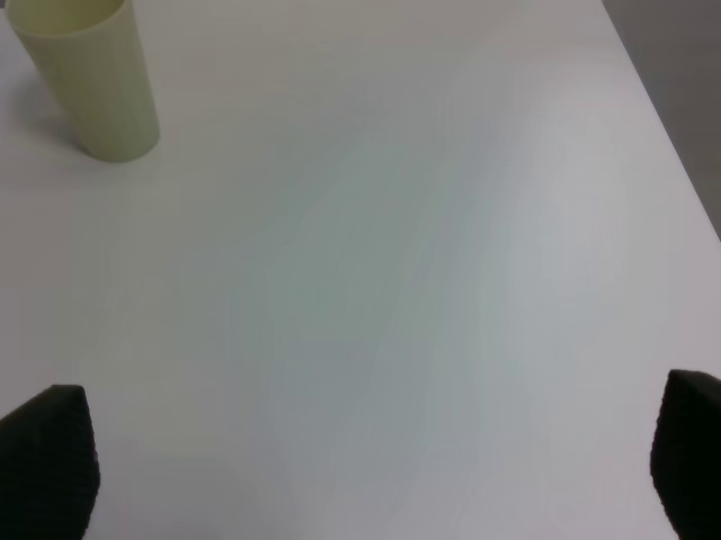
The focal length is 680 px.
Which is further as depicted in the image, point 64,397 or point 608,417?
point 608,417

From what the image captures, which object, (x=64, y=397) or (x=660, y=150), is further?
(x=660, y=150)

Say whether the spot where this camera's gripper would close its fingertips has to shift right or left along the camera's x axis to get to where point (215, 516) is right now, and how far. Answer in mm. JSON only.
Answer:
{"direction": "left", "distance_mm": 67}

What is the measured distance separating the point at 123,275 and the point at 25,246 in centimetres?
5.9

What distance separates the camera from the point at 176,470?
1.024 feet

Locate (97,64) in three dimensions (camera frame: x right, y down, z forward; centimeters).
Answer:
(-13.4, -10.4, 35.0)

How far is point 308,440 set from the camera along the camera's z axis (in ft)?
1.065

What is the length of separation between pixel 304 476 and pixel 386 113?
261 millimetres

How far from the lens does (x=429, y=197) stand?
16.81 inches

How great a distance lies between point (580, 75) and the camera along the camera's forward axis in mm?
513

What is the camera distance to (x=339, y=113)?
46.9 centimetres

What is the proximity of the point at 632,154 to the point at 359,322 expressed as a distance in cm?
23.2

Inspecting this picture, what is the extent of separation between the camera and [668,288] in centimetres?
39.5

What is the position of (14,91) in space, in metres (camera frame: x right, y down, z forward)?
(-0.231, -0.119, 0.459)

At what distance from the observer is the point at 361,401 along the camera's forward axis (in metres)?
0.339

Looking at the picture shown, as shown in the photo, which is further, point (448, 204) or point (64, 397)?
point (448, 204)

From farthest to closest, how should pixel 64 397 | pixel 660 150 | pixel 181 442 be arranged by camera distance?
pixel 660 150 → pixel 181 442 → pixel 64 397

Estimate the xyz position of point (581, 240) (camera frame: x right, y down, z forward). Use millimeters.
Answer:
(131, -18, 413)

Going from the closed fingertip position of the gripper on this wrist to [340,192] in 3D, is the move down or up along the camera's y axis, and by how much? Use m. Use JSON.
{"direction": "up", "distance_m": 0.078}

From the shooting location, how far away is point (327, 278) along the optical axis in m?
0.383

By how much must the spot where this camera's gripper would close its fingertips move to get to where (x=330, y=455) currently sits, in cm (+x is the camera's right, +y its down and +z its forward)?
(-1.7, 5.6, 20.1)

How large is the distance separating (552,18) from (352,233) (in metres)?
0.284

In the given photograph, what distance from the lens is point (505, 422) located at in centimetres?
33.7

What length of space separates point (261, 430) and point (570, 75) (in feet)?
1.153

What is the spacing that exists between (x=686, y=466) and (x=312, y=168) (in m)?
0.346

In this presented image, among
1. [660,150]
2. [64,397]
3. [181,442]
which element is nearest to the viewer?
[64,397]

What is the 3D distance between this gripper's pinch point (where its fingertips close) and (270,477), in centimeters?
20.8
